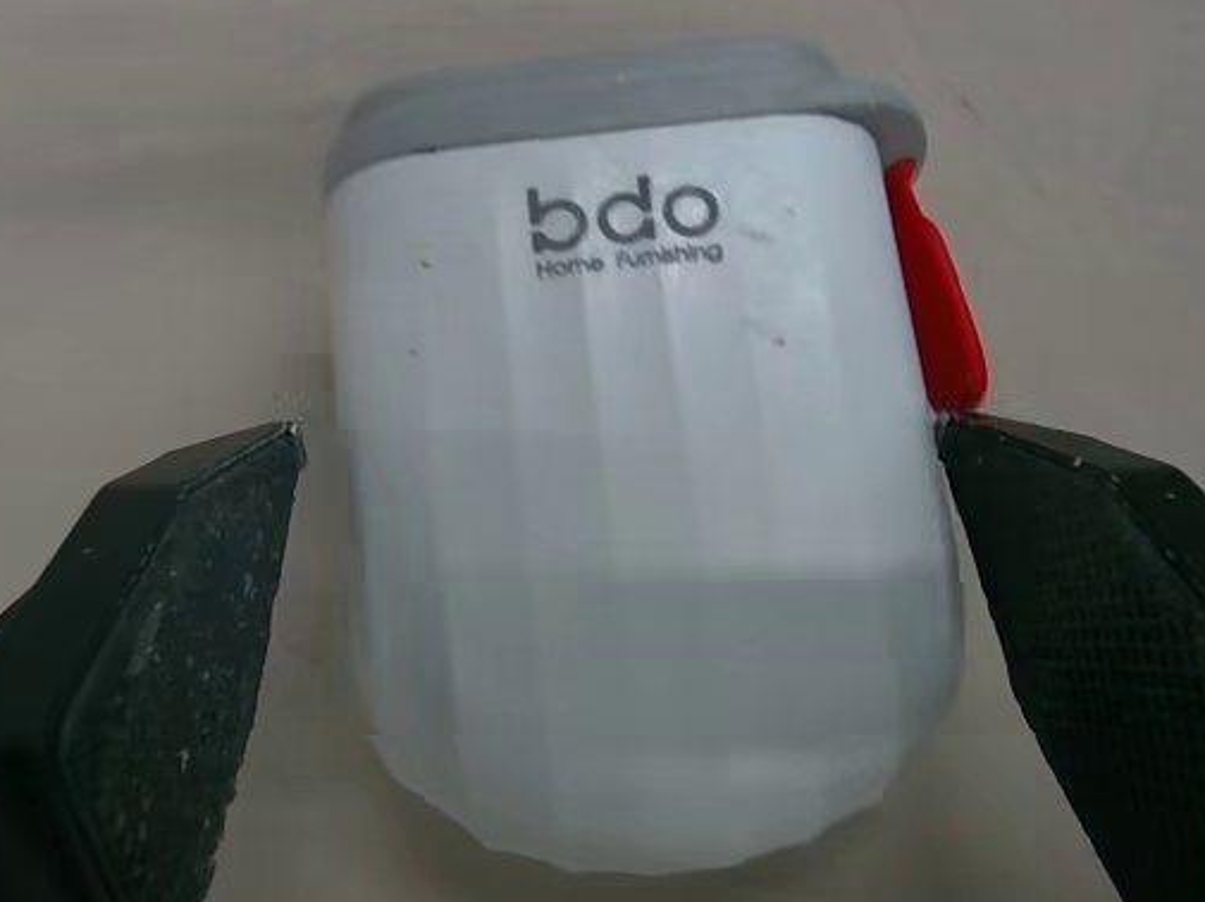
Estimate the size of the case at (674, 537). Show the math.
Actual size ≈ 8.1 cm
Endpoints: (632, 54), (703, 869)
Size in the image = √((703 − 632)² + (869 − 54)²) = 818 px
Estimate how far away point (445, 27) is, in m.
0.150
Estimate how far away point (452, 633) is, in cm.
8.5
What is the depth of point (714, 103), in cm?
9.8
